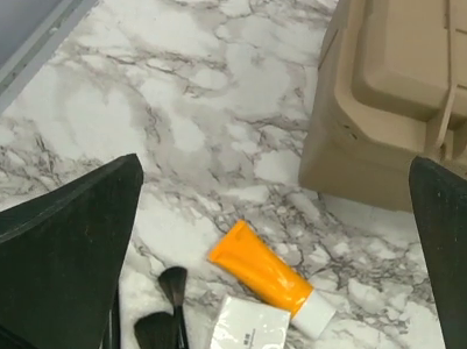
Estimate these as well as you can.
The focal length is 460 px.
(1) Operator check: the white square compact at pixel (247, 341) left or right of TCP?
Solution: Left, no doubt.
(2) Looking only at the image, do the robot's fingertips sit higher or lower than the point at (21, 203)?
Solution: The robot's fingertips are higher in the image.
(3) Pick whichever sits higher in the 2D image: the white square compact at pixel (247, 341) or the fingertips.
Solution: In the 2D image, the fingertips appear higher than the white square compact at pixel (247, 341).
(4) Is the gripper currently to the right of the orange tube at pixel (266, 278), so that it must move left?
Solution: yep
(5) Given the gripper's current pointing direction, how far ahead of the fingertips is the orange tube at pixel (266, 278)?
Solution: Something like 61 mm.
